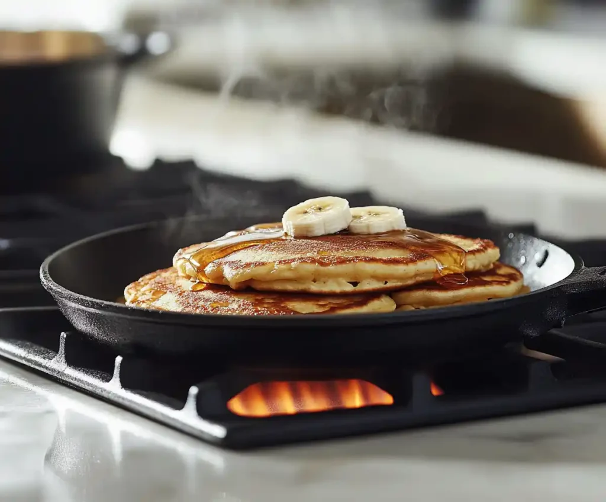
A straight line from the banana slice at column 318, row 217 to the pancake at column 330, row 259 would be 5.6 cm long.
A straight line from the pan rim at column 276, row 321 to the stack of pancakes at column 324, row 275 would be 6.5 cm long.
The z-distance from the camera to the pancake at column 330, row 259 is 65.1 cm.
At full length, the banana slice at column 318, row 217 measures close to 3.4 cm.
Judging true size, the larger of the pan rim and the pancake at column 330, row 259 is the pan rim.
